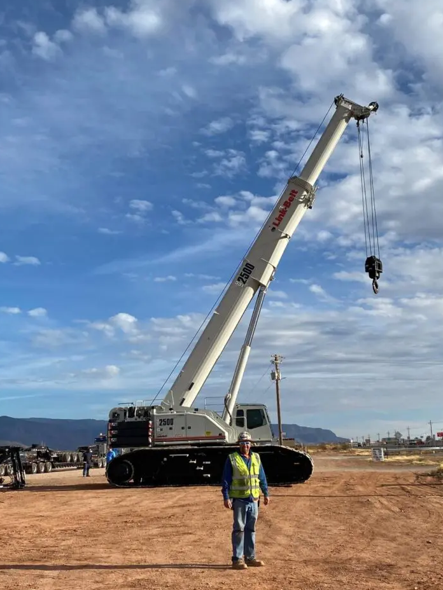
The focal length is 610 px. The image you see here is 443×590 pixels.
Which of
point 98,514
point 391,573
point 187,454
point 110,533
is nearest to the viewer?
point 391,573

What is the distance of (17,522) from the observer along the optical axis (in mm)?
13882

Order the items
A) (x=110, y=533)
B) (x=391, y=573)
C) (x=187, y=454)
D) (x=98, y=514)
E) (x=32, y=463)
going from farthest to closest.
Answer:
(x=32, y=463) → (x=187, y=454) → (x=98, y=514) → (x=110, y=533) → (x=391, y=573)

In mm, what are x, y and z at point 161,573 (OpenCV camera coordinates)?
(-786, 3651, 7904)

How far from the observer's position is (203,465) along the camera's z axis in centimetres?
2113

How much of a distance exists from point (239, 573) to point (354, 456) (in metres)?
51.6

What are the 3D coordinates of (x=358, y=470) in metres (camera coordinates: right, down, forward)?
(7.23, 9.24, 31.77)

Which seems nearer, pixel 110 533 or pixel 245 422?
pixel 110 533

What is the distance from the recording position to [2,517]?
15171 mm

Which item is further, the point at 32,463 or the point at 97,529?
the point at 32,463

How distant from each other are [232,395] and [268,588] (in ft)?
46.4

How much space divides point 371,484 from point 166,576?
49.0 feet

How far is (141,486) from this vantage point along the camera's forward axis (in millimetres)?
21671

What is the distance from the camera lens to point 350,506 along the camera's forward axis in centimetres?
1523

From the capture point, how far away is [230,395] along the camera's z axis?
69.3 feet

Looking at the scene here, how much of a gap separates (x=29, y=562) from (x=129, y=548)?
5.76 feet

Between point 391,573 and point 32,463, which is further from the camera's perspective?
point 32,463

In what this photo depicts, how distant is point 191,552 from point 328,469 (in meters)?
25.1

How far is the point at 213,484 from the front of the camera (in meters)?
21.3

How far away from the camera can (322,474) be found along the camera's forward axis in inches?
1085

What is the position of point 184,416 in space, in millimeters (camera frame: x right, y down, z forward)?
(-1262, 4193, 20949)

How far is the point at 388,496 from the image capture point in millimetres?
17042

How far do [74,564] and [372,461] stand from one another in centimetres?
3766
